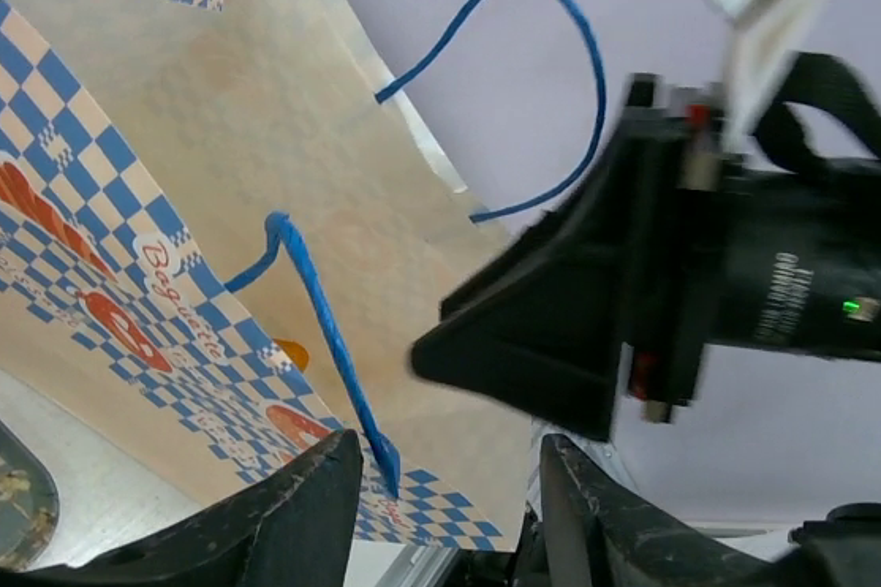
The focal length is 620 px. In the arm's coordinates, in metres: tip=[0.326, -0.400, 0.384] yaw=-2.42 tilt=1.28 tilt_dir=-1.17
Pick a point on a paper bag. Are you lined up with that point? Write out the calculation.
Paper bag: pixel (195, 390)
Spot straight below the gripper: (61, 500)
Gap right in the picture ~ 0.013 m
Gap up in the picture ~ 0.048 m
Picture right, in the arm's axes = (cos(yaw), sin(yaw)) = (cos(-2.42), sin(-2.42)) = (-0.751, -0.661)
Picture up, in the arm's axes = (-sin(yaw), cos(yaw)) = (0.661, -0.751)
Move = gap right * picture right + gap up * picture up = 0.013 * (-0.751, -0.661) + 0.048 * (0.661, -0.751) = (0.022, -0.045) m
Goal = tip + move = (0.326, -0.400) + (0.022, -0.045) = (0.348, -0.445) m
Distance to move = sqrt(0.022**2 + (-0.045)**2) = 0.050 m
Lined up (within 0.02 m)? 0.050 >= 0.02, so no
